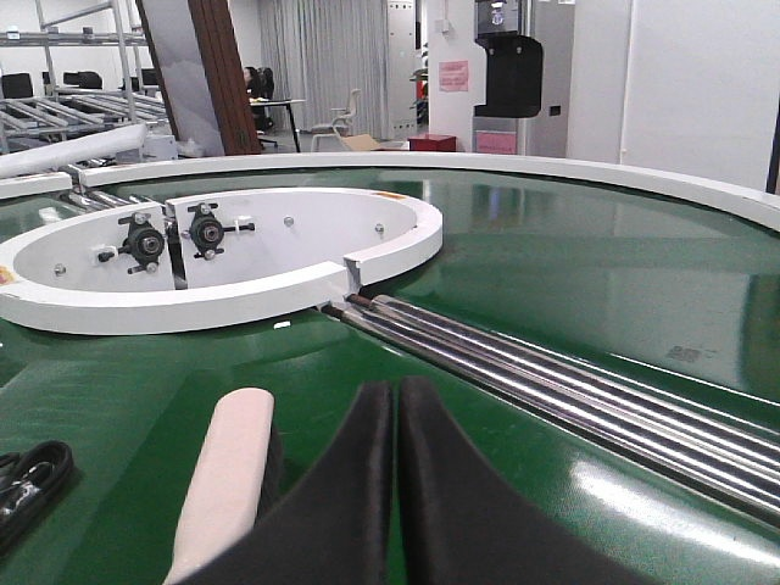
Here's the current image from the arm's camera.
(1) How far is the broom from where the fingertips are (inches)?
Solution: Roughly 8.9 inches
